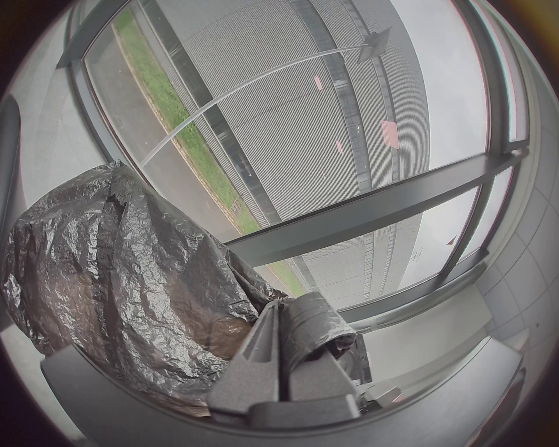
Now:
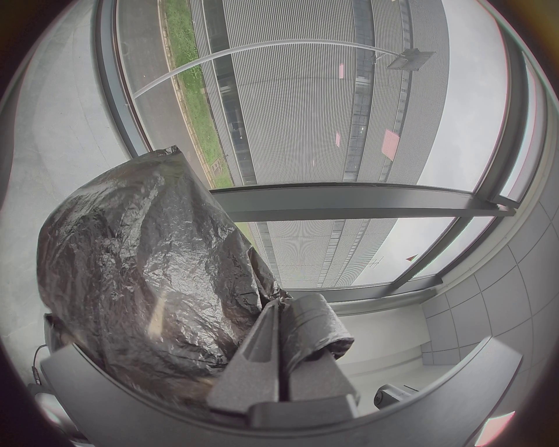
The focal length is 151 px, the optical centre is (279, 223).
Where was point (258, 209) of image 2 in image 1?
[285, 238]
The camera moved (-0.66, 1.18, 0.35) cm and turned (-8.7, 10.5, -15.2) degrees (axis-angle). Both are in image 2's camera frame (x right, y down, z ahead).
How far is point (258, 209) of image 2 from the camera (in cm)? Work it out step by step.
In image 1: (285, 238)
Lens distortion: small
Without the rotation = (285, 238) rotated by (8.7, -10.5, 15.2) degrees = (256, 213)
Disparity in y = 213 − 209 = 4 px, too small to triangulate
Depth ≈ 56.5 cm
